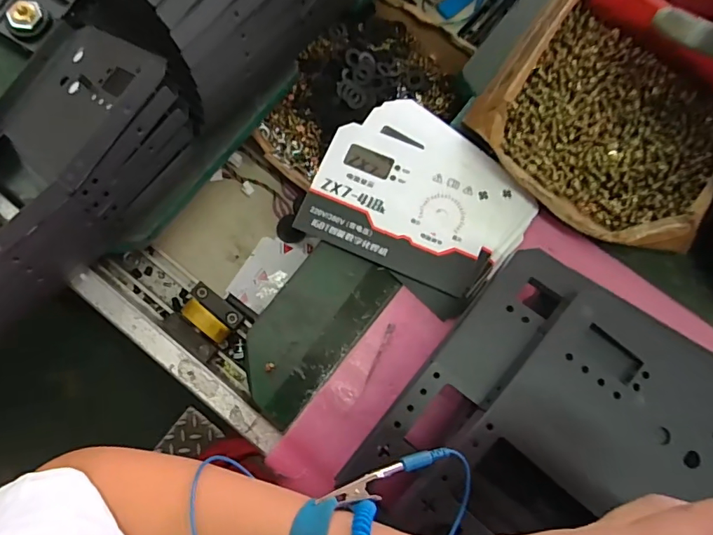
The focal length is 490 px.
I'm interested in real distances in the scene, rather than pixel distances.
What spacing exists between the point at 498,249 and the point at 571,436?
0.155 m

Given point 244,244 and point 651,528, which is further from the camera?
point 244,244

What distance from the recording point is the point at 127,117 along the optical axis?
0.306 meters

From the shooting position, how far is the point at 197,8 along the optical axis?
31.6 centimetres

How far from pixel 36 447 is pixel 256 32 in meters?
1.192

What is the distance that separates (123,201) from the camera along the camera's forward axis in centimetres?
34.9

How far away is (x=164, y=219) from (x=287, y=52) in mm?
178

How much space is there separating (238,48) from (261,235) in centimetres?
18.6

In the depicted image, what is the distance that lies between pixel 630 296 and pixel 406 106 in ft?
0.814

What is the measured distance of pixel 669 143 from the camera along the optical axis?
45.7cm

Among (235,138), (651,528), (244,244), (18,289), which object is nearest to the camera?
(651,528)

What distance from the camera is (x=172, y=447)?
1034 millimetres

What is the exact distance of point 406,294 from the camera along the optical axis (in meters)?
0.411

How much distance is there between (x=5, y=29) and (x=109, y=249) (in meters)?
0.224

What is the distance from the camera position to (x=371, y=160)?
0.425 meters

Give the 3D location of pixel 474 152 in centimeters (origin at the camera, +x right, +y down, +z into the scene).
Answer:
(9.7, -9.9, 44.2)

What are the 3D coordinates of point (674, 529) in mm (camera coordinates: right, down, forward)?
(115, 97, 196)

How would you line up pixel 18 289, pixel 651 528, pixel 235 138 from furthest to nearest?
pixel 235 138 > pixel 18 289 > pixel 651 528

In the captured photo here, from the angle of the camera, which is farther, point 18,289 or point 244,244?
point 244,244

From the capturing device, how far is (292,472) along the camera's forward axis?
0.369 metres

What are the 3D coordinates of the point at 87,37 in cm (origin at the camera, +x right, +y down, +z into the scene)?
(-22.3, -19.1, 37.9)

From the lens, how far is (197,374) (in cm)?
38.1

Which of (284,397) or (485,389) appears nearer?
(485,389)
